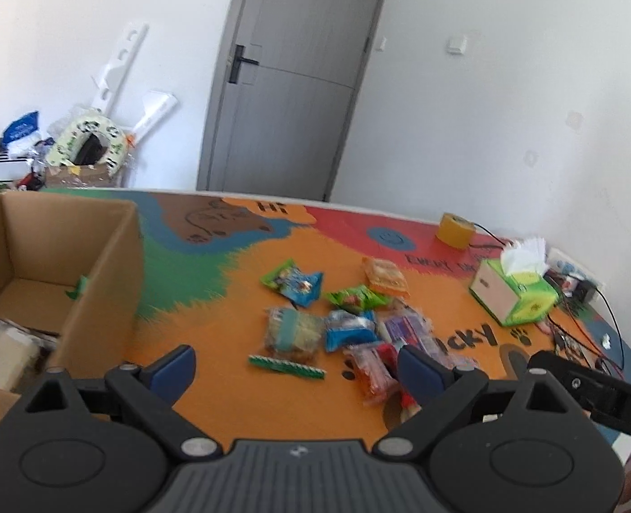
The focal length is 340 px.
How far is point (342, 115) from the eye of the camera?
196.2 cm

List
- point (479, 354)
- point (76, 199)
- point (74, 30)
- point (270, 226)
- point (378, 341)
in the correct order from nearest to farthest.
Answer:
point (76, 199), point (378, 341), point (479, 354), point (270, 226), point (74, 30)

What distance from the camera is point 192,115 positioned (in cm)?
166.9

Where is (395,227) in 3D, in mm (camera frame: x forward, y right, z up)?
(653, 159, 58)

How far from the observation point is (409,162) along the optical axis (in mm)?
1446

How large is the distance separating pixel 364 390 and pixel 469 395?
20.6 cm

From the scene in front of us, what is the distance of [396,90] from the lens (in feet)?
5.033

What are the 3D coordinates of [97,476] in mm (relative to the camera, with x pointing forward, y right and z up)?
(41, -39, -39)

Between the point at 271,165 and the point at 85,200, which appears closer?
the point at 85,200

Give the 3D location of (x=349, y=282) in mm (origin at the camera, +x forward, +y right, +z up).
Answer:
(427, 44, -33)

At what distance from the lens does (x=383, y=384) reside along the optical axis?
254 mm

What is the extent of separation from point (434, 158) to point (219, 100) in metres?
1.188

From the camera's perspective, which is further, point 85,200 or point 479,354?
point 479,354

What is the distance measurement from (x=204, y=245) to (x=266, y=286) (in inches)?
4.25

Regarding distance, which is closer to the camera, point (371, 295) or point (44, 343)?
point (44, 343)

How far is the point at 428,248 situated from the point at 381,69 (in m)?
1.481

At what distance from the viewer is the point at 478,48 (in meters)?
0.995

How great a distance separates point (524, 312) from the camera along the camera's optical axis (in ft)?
1.374

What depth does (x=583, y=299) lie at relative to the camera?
57.6 centimetres

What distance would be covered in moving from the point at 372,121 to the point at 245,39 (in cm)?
84.3

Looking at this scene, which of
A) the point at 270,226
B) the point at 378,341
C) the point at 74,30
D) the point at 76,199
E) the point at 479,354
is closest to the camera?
the point at 76,199

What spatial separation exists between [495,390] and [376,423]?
0.187 metres

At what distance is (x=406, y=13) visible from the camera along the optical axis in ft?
4.593
